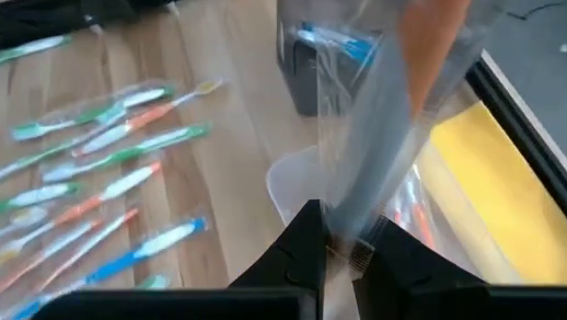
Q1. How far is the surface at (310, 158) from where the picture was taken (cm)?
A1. 31.5 centimetres

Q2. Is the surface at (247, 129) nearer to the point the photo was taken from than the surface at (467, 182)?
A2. no

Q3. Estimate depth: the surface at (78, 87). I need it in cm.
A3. 45.8 centimetres

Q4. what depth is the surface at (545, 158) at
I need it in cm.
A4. 32.9 centimetres

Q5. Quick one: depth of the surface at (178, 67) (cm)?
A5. 45.3 centimetres

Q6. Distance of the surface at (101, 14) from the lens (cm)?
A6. 48.7 centimetres

